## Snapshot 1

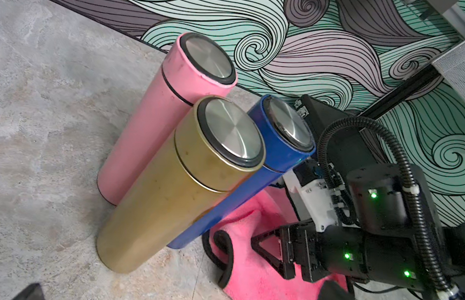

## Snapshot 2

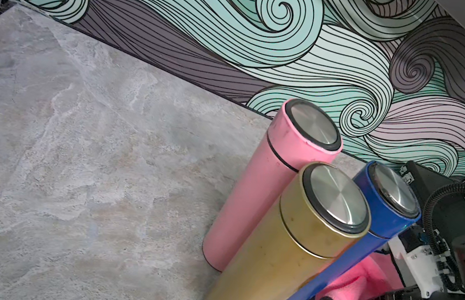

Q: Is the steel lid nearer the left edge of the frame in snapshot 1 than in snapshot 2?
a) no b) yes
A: b
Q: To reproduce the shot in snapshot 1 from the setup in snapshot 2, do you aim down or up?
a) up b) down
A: b
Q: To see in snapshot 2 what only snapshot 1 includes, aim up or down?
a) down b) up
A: a
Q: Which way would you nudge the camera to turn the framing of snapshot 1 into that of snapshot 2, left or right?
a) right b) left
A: b
